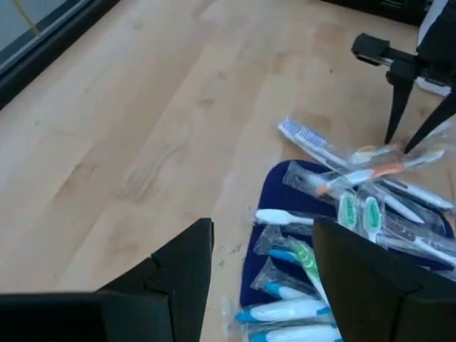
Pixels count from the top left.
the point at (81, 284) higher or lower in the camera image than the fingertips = lower
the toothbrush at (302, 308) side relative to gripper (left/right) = right
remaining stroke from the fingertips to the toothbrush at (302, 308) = 8.7 cm
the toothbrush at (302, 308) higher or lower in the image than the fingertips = lower
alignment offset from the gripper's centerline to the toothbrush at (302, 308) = right 4.2 cm; down 11.9 cm
